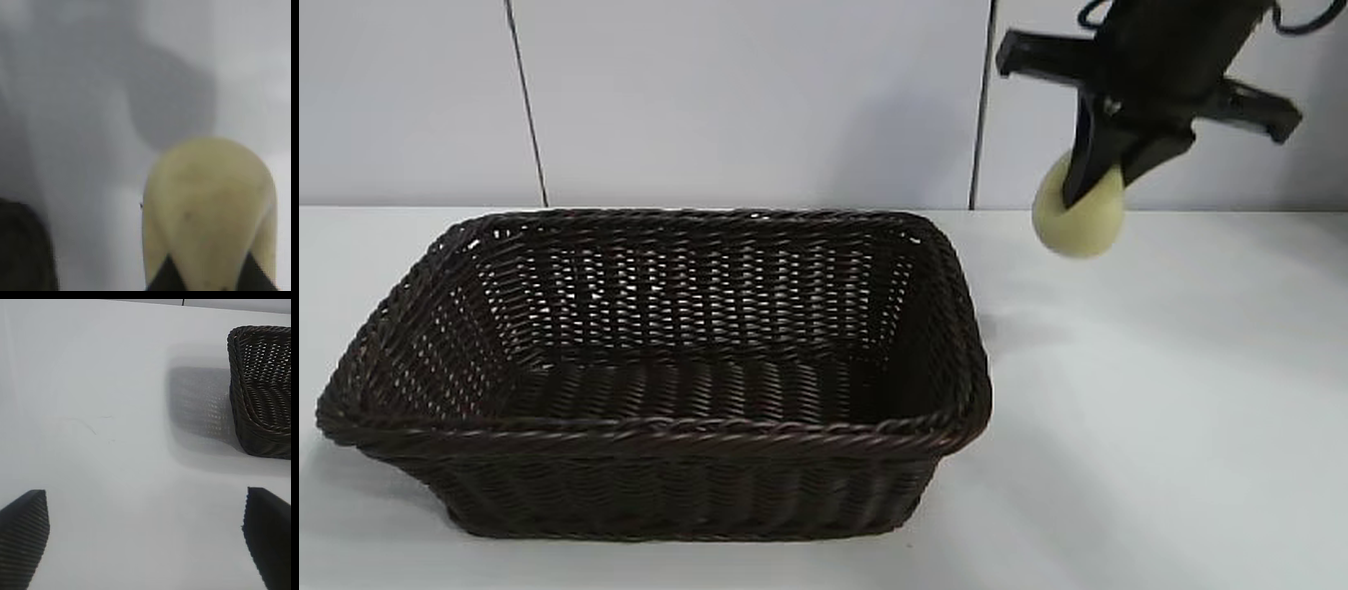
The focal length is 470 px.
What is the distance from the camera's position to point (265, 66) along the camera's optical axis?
0.210m

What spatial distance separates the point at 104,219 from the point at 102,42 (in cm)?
8.9

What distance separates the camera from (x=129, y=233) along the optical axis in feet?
0.797

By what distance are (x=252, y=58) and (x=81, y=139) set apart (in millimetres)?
94

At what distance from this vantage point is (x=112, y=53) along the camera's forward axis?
9.17 inches

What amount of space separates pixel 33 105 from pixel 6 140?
2.5 cm

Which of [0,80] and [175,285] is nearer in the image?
[175,285]

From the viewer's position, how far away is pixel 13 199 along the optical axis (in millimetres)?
261

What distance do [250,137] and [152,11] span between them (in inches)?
2.93

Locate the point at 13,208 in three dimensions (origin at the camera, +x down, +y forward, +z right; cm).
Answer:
(3.2, 25.0, -6.6)

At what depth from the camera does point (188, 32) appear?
0.719 ft

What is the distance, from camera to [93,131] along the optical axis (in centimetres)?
24.2

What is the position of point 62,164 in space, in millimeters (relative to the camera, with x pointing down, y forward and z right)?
(10, 250, -42)

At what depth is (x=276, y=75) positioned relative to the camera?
0.209 m

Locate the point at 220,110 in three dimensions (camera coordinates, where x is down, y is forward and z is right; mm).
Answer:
(-17, 220, 35)

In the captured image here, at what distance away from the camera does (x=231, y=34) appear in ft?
0.699

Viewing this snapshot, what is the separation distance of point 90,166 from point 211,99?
7.2cm

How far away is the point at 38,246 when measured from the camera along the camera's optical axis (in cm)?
24.0

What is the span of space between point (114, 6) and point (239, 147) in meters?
0.090

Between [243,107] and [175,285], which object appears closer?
[175,285]
